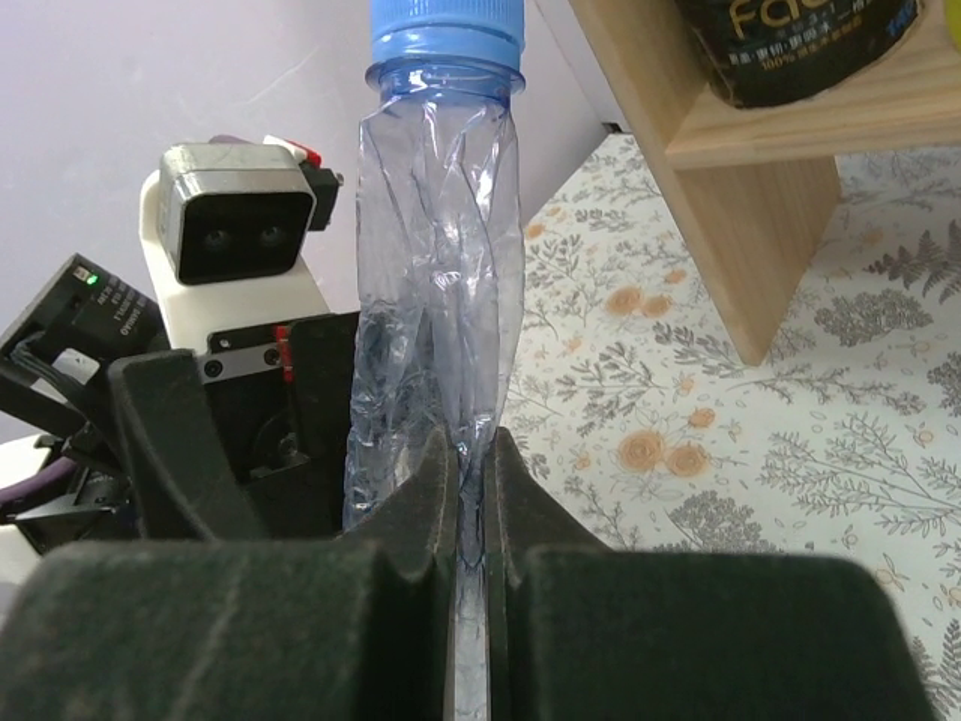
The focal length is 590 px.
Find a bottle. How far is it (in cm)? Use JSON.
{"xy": [439, 203], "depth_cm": 12.5}
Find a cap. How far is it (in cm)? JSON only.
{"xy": [482, 30], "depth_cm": 11.5}
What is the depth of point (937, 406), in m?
0.378
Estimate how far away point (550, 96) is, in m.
0.812
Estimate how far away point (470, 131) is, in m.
0.123
